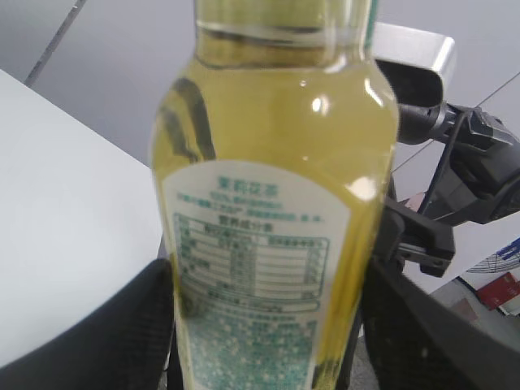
how far from the bottle are the gripper tips right now
(in centimetres) Just the number.
=> 5.9
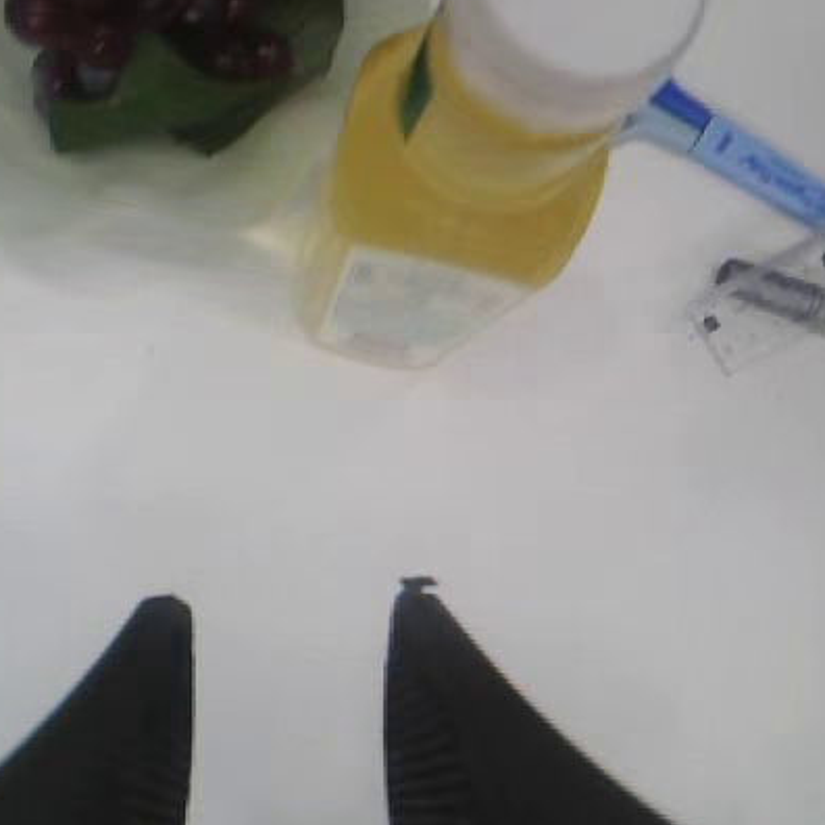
how far from the bottle are the gripper tips right now
(in centimetres) Just the number.
=> 10.6
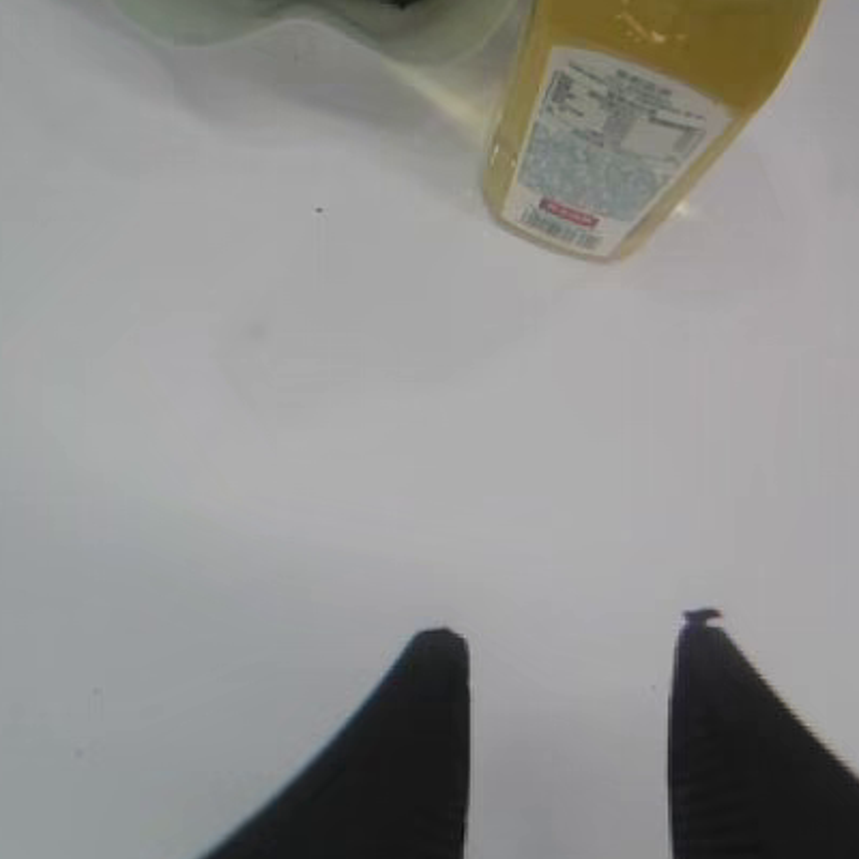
how far from the bottle are the gripper tips right now
(in centimetres) Just the number.
=> 15.1
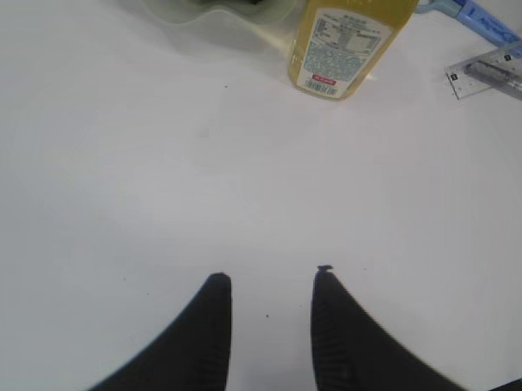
how far from the yellow bottle are the gripper tips right now
(in centimetres) Just the number.
=> 18.2
